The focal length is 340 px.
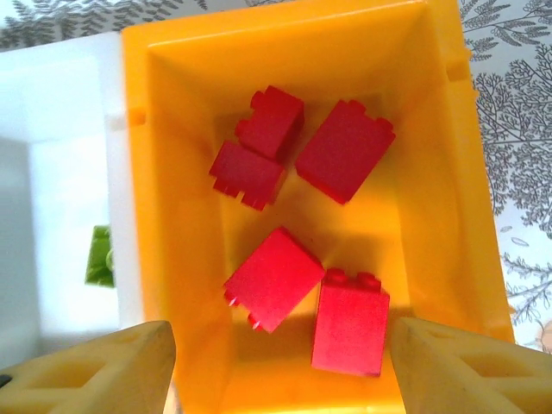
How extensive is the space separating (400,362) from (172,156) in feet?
0.350

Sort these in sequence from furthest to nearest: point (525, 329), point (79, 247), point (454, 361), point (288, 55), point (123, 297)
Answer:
point (79, 247), point (525, 329), point (288, 55), point (123, 297), point (454, 361)

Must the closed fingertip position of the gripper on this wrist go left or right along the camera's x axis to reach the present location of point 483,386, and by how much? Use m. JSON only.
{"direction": "right", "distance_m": 0.034}

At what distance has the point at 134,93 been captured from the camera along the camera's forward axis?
4.79 inches

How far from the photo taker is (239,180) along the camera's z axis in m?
0.161

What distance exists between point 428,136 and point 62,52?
0.144 m

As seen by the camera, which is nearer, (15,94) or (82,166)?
(15,94)

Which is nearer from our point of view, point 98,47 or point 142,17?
point 98,47

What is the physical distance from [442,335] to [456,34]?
0.097 meters

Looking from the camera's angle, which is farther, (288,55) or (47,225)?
(47,225)

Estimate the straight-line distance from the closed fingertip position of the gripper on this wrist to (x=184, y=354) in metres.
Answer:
0.051

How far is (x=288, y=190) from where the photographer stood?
19.0 cm

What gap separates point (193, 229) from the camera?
0.148m

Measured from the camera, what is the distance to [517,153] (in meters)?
0.181

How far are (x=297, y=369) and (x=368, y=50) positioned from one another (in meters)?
0.157

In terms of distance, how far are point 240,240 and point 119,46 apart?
4.32 inches

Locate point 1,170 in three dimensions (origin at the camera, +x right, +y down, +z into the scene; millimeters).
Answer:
(-161, -21, 193)

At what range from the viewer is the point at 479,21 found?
0.611 feet

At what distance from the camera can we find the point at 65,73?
14.0 cm

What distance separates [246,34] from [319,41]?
0.030 m

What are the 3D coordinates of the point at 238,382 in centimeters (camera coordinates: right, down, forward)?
(-2.0, 8.9, 17.0)

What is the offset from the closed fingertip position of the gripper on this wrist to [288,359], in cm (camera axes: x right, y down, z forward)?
(0.4, 4.8, 9.1)

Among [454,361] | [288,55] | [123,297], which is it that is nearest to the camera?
[454,361]

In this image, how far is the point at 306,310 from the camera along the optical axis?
0.185 metres

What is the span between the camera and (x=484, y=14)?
186mm

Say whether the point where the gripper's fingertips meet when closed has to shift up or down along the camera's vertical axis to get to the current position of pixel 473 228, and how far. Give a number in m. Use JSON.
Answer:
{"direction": "up", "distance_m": 0.029}

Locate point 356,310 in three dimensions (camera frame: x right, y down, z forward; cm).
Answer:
(3.5, 4.7, 15.2)
